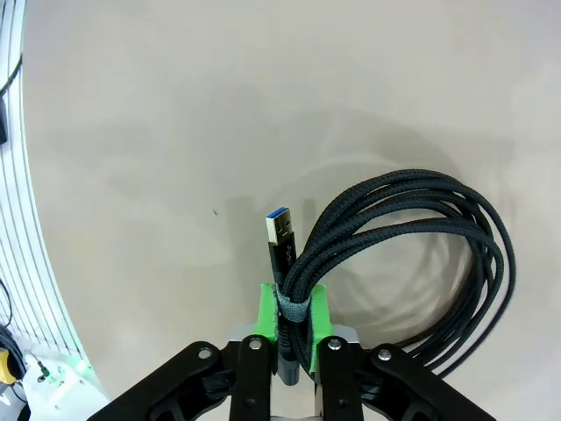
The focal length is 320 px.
Farther one, the spot at pixel (144, 89) or the spot at pixel (504, 382)?
Answer:
spot at pixel (504, 382)
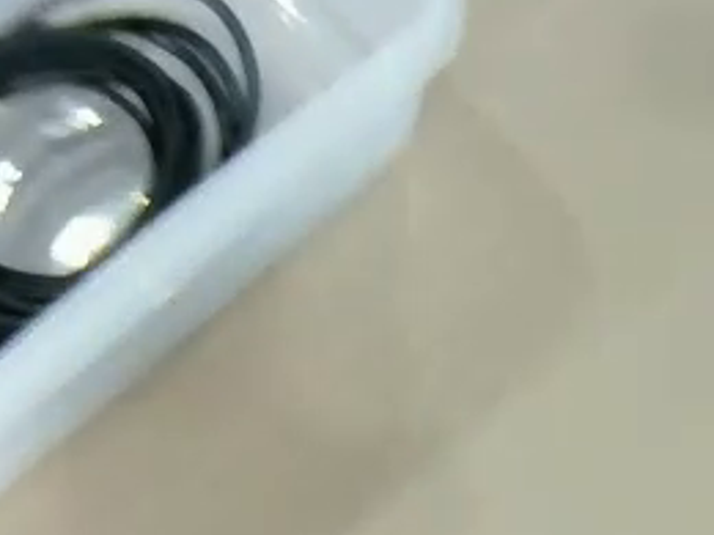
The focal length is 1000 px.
Farther one, the spot at pixel (48, 404) or the spot at pixel (91, 196)?
Answer:
spot at pixel (91, 196)
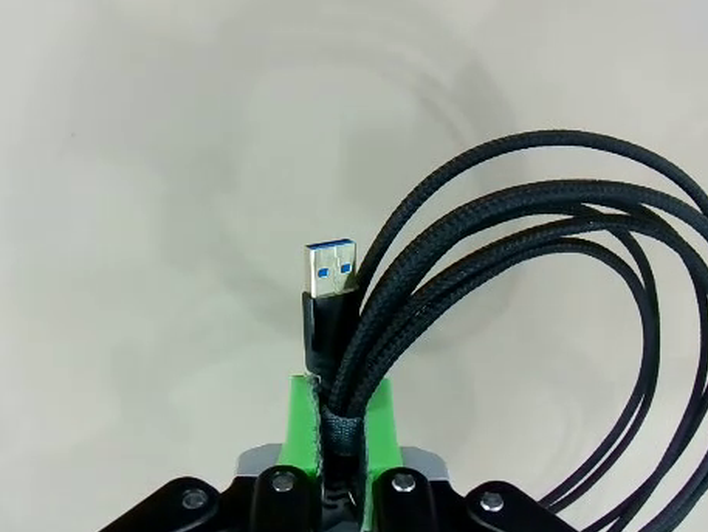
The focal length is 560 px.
Farther one, the spot at pixel (597, 114) or the spot at pixel (487, 507)?
Answer:
spot at pixel (597, 114)
